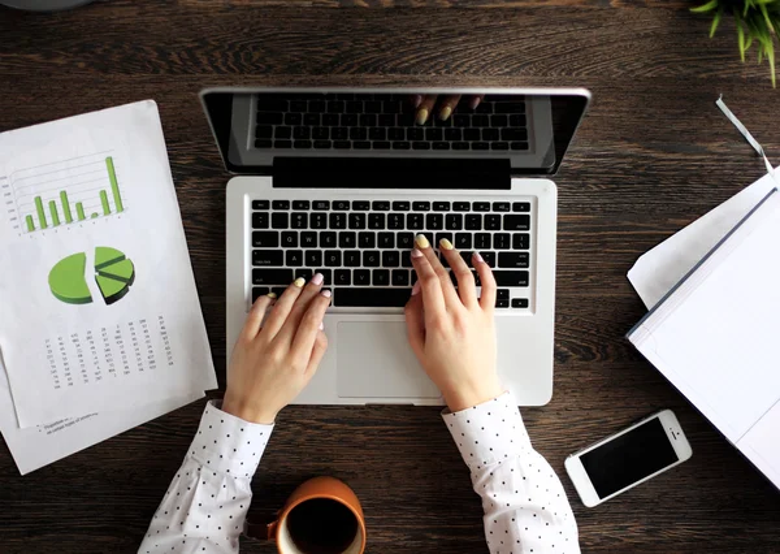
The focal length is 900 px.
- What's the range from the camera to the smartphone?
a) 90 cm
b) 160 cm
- a)
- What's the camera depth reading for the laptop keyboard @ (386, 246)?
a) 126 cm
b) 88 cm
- b)
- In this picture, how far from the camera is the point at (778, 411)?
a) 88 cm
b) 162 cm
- a)
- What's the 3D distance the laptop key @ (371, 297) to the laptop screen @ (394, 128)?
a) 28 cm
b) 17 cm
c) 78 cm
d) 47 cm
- b)
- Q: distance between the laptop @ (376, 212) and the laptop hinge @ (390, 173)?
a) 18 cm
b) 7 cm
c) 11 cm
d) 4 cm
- d)
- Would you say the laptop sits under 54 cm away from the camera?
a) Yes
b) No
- b)
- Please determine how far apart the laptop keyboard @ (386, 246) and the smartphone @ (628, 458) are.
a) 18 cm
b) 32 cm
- b)
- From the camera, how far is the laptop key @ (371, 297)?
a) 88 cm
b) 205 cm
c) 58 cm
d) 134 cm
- a)
